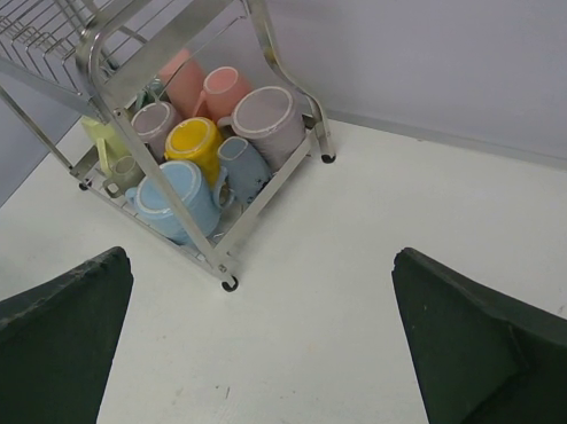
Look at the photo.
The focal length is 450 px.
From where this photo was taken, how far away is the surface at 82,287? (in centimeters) 10.8 cm
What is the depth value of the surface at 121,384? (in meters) 0.607 m
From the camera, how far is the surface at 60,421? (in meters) 0.097 m
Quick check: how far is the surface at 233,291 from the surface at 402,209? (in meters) 0.272 m
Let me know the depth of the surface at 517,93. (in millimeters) 591 mm
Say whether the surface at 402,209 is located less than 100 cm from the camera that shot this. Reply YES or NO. YES
